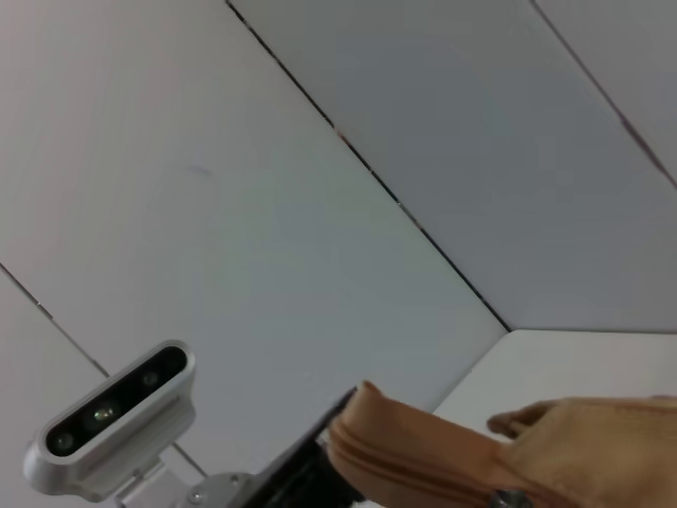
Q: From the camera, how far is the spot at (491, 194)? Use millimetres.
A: 664 millimetres
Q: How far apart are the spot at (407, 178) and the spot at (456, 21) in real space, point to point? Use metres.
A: 0.285 metres
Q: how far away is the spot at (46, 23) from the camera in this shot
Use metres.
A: 0.749 metres
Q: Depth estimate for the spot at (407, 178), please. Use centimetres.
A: 78.9 centimetres
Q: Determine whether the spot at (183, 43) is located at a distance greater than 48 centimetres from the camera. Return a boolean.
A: true
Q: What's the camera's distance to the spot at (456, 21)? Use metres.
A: 0.520 metres
